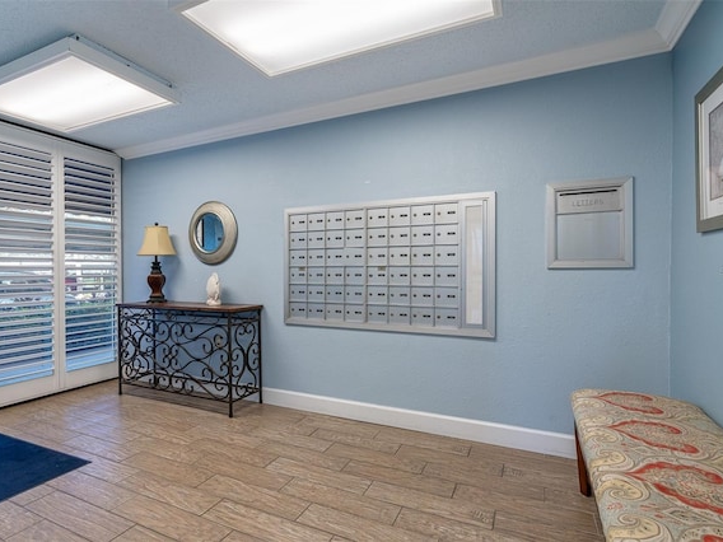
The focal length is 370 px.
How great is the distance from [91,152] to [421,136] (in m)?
3.34

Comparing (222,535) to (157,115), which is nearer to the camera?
(222,535)

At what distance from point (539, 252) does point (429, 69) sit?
1.34 m

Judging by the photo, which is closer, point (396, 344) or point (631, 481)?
point (631, 481)

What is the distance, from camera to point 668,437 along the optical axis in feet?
4.48

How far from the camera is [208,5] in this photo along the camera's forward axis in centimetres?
172

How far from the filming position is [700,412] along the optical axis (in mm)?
1611

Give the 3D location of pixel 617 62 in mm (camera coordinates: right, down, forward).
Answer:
(1471, -1194, 2122)

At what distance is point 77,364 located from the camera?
3544mm

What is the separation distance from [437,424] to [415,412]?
0.16 metres

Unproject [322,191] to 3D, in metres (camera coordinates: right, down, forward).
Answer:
(-0.31, -0.64, 2.96)

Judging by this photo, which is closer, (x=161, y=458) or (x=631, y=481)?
(x=631, y=481)

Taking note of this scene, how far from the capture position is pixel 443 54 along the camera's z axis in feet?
7.11

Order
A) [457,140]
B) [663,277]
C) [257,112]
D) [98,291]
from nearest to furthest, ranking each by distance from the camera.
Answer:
1. [663,277]
2. [457,140]
3. [257,112]
4. [98,291]

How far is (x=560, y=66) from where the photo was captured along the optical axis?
2.21m

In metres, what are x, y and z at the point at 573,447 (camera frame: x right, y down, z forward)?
(1.27, 1.06, 2.22)

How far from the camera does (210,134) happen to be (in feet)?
11.0

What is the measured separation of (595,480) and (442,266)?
156cm

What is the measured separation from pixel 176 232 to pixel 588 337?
3593mm

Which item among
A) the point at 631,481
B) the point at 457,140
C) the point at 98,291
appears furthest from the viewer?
the point at 98,291

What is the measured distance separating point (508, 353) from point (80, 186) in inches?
163

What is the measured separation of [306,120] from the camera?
2.96 m

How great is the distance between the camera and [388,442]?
8.07 feet
